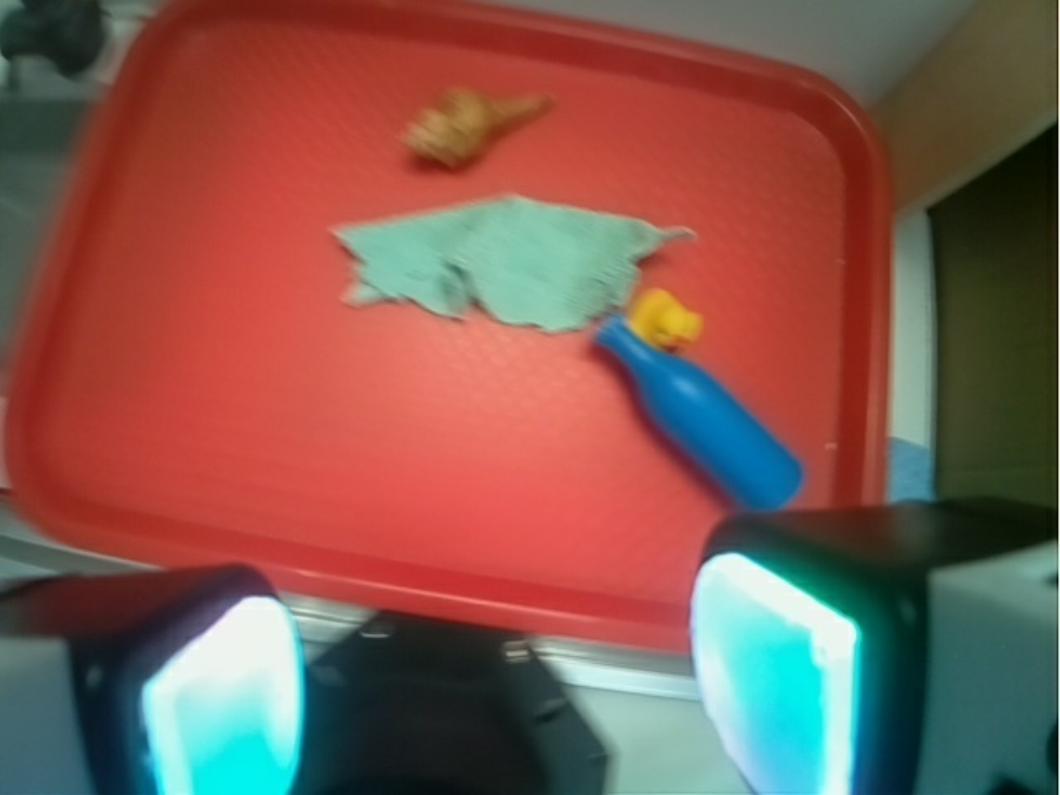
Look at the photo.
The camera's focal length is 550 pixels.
1. The tray at (391, 456) from the bottle at (704, 421), distance?
A) 144 mm
B) 75 mm
A)
2. How wide does the hand have to open to take the bottle at (704, 421)?
A) 32 mm
B) 18 mm
A)
3. Tell me how far into the scene the tray at (391, 456) sits, measured from the camera.
A) 734 mm
B) 518 mm
C) 258 mm
D) 365 mm
C)
